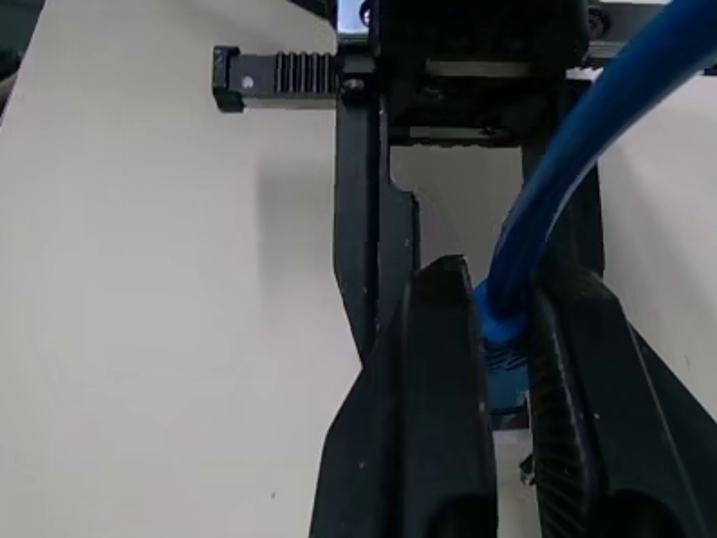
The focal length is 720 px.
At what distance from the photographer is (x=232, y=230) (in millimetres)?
171

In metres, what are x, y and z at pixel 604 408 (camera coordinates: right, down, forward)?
(0.022, 0.013, 0.064)

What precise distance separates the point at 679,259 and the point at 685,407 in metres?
0.121

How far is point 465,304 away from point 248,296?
9.3cm

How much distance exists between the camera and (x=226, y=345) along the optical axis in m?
0.156

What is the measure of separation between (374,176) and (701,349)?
9.3 cm

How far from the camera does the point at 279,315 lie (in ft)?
0.523

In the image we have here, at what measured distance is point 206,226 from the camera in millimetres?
171

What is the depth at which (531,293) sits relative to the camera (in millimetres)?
80

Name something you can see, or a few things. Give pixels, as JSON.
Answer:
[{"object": "blue cable", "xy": [611, 125]}]

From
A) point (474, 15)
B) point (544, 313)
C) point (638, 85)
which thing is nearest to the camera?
point (638, 85)

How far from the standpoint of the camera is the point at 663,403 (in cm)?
6.6

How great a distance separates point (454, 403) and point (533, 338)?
0.062ft

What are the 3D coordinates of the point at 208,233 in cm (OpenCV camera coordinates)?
(-3.5, -0.8, 17.0)

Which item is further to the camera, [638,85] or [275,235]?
[275,235]

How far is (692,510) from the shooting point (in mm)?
58

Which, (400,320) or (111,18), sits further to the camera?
(111,18)

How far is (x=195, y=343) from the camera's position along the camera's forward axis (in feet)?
0.514
